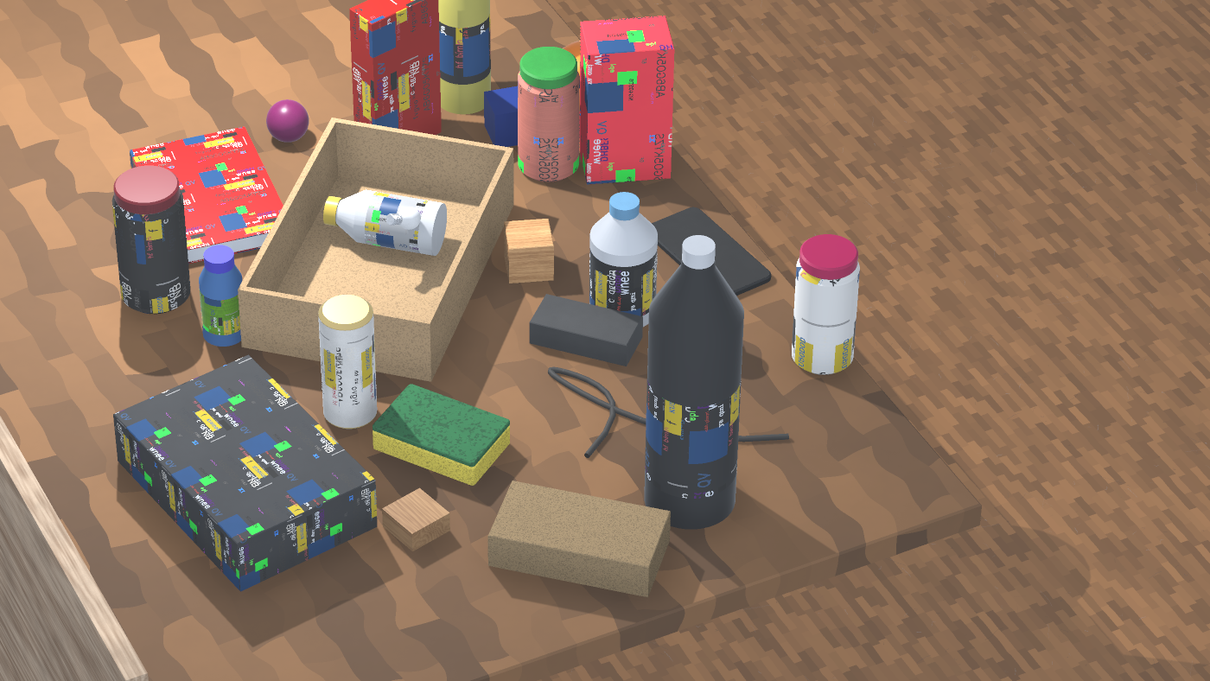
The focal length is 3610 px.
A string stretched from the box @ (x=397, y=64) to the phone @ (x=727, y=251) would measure 0.41 m.
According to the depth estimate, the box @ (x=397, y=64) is 3.82 m from the camera.
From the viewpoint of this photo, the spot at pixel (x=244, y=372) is 3.52 m away.
